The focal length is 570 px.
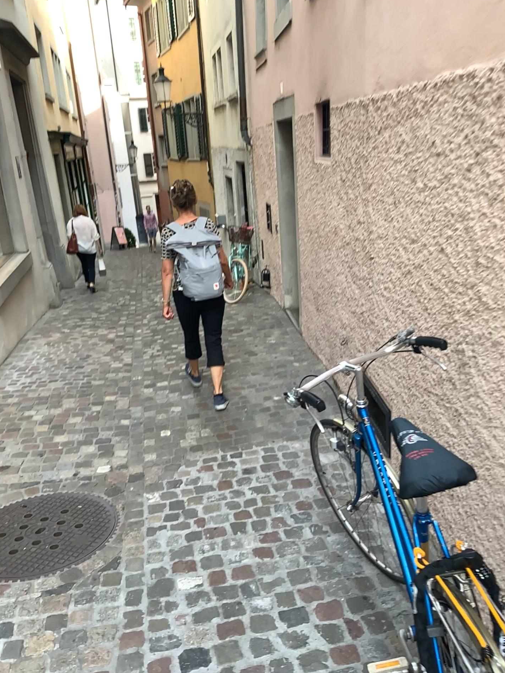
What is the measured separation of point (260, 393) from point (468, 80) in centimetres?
293

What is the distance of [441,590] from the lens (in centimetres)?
128

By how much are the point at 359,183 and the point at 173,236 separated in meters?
1.31

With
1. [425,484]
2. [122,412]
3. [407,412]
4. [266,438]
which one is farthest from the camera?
[122,412]

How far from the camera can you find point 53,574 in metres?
2.35

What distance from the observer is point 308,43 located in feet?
13.5

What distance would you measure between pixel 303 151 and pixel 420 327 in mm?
2752

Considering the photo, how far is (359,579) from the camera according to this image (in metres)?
2.21

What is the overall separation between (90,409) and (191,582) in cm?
223

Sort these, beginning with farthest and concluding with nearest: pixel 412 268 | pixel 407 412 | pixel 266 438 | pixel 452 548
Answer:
pixel 266 438, pixel 407 412, pixel 412 268, pixel 452 548

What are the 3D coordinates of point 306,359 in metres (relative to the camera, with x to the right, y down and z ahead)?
(0.47, 0.20, 4.95)

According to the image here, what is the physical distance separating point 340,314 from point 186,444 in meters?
1.31

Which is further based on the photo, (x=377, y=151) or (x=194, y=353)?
(x=194, y=353)

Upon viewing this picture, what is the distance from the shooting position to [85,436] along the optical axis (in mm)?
3745

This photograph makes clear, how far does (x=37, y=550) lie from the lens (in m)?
2.53

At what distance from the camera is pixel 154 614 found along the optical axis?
6.88 ft

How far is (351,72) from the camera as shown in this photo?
3021 mm

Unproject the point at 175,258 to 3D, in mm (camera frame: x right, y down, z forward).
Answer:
(-511, -520, 3762)

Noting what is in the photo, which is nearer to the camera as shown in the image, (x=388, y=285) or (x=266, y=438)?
(x=388, y=285)

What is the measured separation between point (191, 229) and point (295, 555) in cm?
222

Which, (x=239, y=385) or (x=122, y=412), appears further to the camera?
(x=239, y=385)

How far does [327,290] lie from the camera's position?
409 cm

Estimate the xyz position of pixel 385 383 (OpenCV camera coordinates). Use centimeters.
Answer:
(69, 24, 292)
